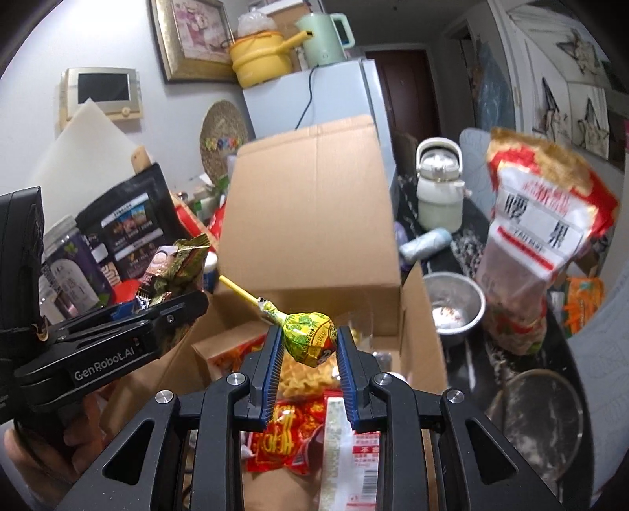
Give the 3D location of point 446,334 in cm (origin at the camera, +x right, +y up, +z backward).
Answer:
(14.3, -7.0, -21.9)

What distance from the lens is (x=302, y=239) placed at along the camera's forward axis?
0.927ft

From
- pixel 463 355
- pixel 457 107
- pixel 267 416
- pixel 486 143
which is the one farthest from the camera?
pixel 457 107

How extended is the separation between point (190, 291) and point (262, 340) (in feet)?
0.448

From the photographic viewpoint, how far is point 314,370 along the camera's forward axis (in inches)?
8.06

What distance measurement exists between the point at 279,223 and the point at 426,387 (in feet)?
0.797

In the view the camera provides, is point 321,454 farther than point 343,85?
No

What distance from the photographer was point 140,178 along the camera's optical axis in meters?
0.256

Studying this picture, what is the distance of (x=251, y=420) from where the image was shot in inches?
2.51

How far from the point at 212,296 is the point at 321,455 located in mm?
231

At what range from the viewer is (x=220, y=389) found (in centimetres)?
7.1

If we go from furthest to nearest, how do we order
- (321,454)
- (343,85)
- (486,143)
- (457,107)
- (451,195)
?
(457,107), (343,85), (486,143), (451,195), (321,454)

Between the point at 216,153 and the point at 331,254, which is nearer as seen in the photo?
the point at 331,254

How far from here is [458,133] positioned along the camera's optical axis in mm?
2393

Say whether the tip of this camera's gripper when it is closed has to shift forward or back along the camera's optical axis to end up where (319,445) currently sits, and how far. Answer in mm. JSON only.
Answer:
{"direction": "forward", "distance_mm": 35}

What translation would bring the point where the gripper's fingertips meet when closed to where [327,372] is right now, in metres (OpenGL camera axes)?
(0.014, -0.054, -0.068)

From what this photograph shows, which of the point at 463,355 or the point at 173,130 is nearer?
the point at 463,355

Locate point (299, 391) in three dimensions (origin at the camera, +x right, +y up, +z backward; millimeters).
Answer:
(-10, -114, -204)

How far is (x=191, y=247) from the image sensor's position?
0.152 m

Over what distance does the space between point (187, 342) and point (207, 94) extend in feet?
2.783

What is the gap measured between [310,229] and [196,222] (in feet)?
0.538

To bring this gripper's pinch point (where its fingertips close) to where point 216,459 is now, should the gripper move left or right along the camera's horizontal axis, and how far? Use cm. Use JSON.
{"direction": "left", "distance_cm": 2.4}

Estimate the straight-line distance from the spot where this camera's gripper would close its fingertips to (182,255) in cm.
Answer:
10.1

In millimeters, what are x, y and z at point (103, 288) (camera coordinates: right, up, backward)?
(-236, -23, -202)

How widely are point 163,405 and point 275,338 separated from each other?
5.8 centimetres

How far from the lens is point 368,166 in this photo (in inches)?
11.07

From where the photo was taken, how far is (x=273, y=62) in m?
0.631
